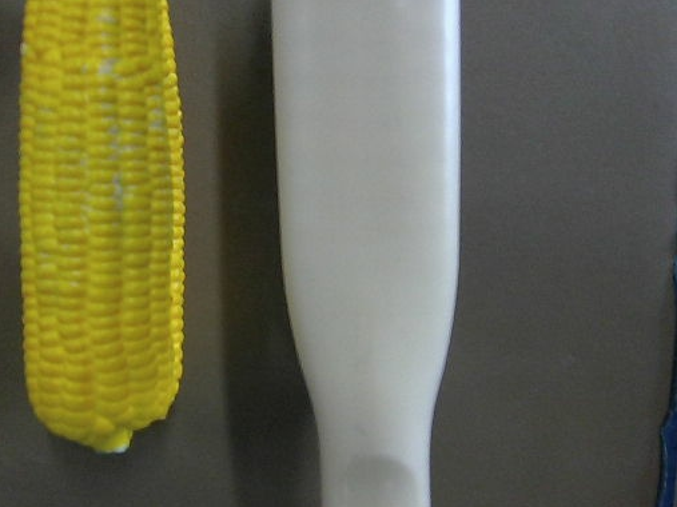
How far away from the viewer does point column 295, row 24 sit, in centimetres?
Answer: I'd say 13.7 centimetres.
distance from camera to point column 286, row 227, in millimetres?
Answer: Depth: 145 millimetres.
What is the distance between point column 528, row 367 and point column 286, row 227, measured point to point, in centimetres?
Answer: Roughly 14.6 centimetres.
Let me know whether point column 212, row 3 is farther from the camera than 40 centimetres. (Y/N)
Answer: N
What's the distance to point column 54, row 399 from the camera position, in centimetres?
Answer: Roughly 18.3 centimetres.
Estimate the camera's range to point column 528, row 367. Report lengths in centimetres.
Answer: 25.1 centimetres, roughly.
